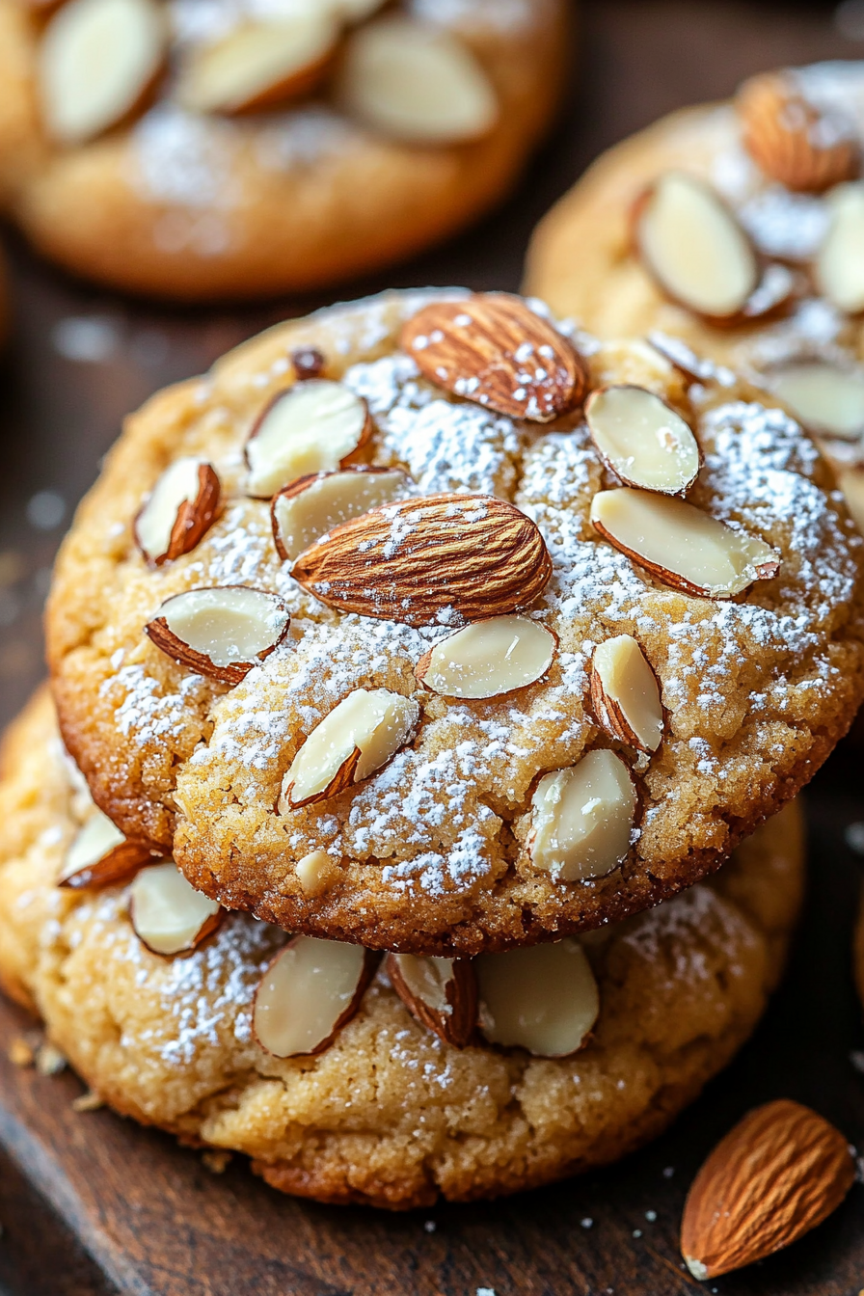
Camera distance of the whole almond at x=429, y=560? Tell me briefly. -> Relative to the camera, the whole almond at x=429, y=560 sits at a depth of 179 mm.
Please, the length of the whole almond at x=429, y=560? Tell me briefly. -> End to end, the whole almond at x=429, y=560 spans about 23 mm.
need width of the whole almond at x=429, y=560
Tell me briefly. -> Edge to edge, the whole almond at x=429, y=560 spans 11 mm.
